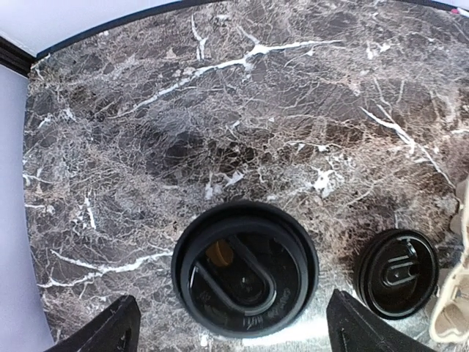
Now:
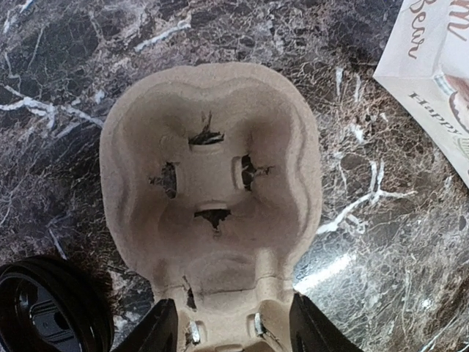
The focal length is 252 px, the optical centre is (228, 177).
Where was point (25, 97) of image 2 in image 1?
[395, 123]
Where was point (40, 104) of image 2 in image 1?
[406, 135]
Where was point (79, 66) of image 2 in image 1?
[428, 125]
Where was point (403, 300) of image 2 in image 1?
out of view
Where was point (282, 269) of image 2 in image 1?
out of view
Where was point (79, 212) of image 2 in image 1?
[416, 209]
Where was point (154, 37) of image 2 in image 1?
[458, 130]
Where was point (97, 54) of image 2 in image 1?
[436, 124]
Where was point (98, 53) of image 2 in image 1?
[437, 123]
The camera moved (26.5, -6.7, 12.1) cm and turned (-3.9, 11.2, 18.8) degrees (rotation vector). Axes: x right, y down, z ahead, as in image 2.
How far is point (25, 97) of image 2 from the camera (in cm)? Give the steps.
Match in image 1: (395, 123)
Lens distortion: too large to triangulate
Estimated depth ≈ 14.2 cm
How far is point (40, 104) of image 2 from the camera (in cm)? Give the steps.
Match in image 1: (406, 135)
Lens distortion: too large to triangulate
Estimated depth ≈ 14.4 cm
